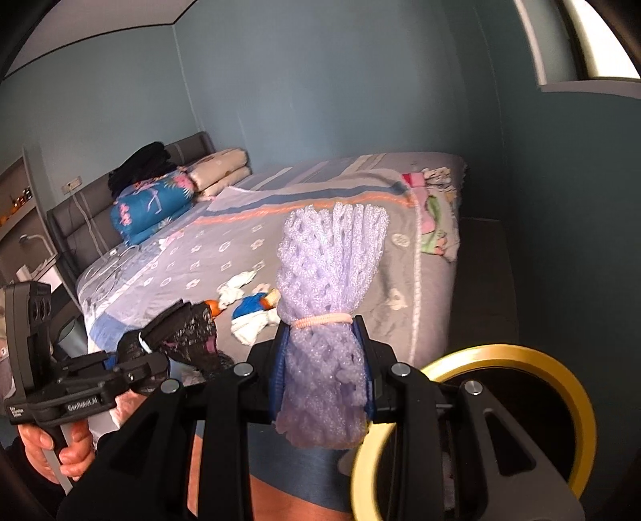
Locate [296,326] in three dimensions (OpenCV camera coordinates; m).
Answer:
(-0.011, 0.028, 0.103)

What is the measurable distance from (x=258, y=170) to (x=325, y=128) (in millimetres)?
826

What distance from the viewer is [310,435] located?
0.253 ft

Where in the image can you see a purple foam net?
(333, 289)

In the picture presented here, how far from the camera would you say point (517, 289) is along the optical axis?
839 millimetres

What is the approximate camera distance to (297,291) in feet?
0.366

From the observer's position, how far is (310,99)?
1.544 meters

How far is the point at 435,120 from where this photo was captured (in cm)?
123.7

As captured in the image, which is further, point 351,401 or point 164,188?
point 164,188

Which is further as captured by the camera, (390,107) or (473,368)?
(390,107)

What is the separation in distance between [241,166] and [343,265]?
7.407 feet

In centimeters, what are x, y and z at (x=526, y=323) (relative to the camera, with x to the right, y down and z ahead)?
(75.6, 23.3, 65.5)

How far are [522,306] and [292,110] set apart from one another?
1943 mm

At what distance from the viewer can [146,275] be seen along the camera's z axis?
85.3 cm

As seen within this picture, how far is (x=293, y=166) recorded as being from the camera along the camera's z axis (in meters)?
1.907

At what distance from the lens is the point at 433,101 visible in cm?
116.7

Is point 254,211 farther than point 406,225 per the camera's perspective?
Yes

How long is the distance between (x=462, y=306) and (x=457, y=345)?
20.6cm
